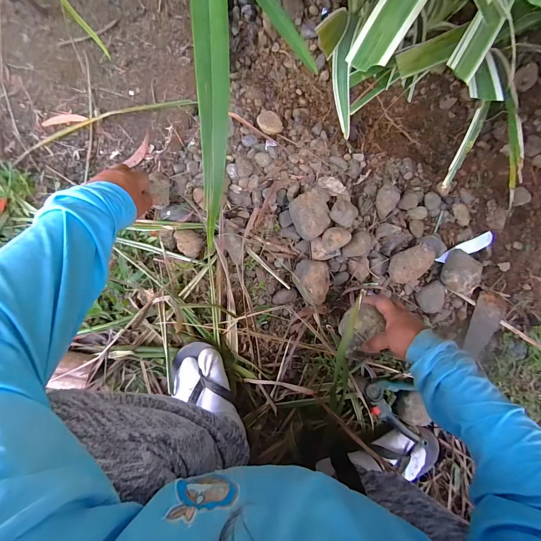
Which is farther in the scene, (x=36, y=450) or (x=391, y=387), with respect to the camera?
(x=391, y=387)

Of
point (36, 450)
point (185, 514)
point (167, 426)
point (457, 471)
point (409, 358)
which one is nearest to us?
point (36, 450)

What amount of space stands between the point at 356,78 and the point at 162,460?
42.0 cm

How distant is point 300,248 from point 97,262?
0.324m

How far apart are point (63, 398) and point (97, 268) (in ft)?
0.506

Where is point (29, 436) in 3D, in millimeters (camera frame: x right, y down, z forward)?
(-134, 94, 182)

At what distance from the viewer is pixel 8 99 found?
540mm

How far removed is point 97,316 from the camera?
1.843ft

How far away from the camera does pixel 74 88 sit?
1.766ft

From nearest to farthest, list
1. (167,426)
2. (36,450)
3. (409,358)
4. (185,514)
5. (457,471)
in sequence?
(36,450), (185,514), (167,426), (409,358), (457,471)

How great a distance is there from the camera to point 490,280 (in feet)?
1.856

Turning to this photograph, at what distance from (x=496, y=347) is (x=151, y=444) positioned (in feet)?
2.062

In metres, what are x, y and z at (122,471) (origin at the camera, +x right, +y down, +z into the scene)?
(-0.109, 0.150, 0.236)

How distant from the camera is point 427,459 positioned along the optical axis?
1.801ft

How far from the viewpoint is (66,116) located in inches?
21.47

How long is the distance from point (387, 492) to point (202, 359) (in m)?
0.357

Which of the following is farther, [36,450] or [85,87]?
[85,87]

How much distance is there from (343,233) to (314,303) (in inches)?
5.11

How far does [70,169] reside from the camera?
0.554m

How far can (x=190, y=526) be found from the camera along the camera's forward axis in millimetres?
199

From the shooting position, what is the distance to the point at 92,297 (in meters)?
0.362

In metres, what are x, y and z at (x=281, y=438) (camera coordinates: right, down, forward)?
(0.022, 0.307, 0.557)
